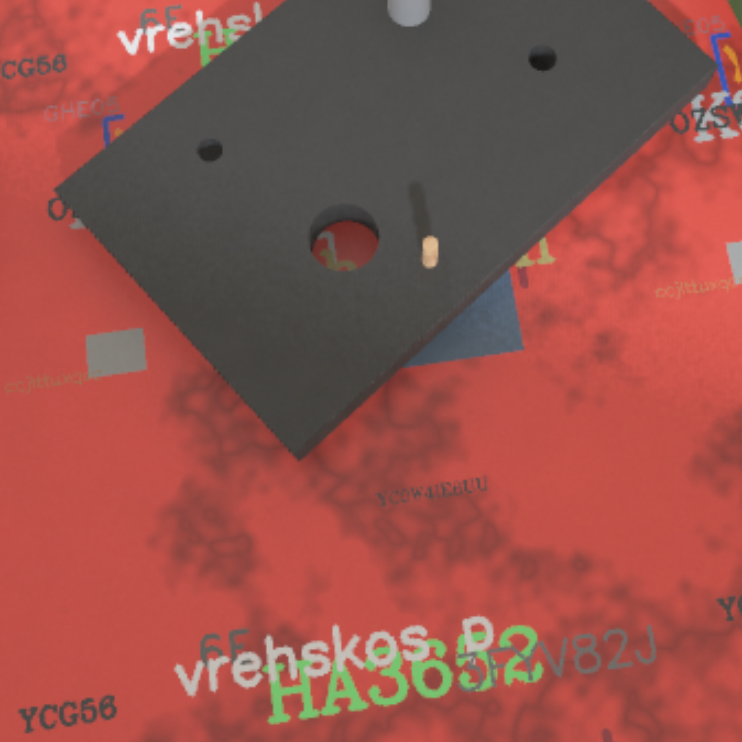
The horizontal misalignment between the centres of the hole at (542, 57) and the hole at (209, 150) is 114 mm.
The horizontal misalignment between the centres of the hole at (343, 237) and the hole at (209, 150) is 53 mm.
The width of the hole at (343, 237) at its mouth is 23 mm.
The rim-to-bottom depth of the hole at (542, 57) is 13 mm.
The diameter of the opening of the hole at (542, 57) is 10 mm.
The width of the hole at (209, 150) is 8 mm.
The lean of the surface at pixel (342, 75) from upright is 90 degrees.
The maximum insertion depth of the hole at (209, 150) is 6 mm.
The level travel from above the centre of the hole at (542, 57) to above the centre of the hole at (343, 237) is 91 mm.
